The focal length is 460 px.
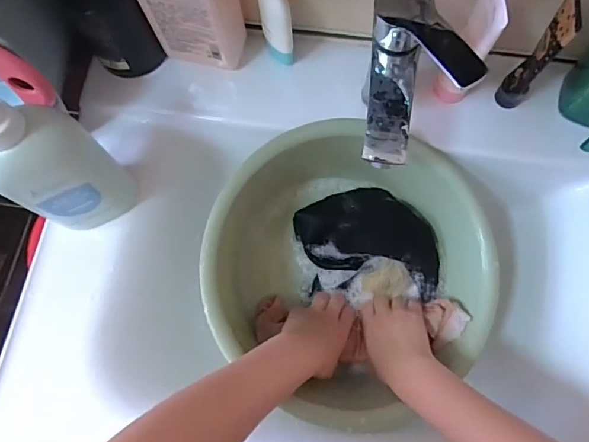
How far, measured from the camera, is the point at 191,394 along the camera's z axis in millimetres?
344

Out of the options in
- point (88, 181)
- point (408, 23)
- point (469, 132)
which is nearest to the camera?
point (408, 23)

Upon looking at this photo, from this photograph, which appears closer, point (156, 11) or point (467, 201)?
point (156, 11)

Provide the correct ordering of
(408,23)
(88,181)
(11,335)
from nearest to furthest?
(408,23), (88,181), (11,335)

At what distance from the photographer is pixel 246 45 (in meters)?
0.544

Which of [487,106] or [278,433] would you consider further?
[487,106]

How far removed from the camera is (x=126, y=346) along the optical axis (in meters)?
0.497

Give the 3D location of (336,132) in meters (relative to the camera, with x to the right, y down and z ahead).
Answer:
(0.044, -0.094, 0.486)

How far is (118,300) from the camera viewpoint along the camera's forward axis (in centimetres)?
50.5

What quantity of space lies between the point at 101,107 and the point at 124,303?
0.229 metres

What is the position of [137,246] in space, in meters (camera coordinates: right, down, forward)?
(-0.175, 0.028, 0.523)

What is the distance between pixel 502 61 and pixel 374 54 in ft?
0.622

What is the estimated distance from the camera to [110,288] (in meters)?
0.504

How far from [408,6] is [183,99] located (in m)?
0.283

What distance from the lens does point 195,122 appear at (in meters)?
0.551

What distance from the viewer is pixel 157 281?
53.0 cm

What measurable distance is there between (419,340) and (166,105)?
1.264 feet

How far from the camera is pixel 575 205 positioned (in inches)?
20.49

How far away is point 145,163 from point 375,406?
1.176 ft

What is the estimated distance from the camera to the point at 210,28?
0.463 m

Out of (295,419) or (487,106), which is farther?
(487,106)

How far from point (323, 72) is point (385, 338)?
1.070 feet

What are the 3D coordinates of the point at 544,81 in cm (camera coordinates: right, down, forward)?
(28.5, -15.9, 51.4)
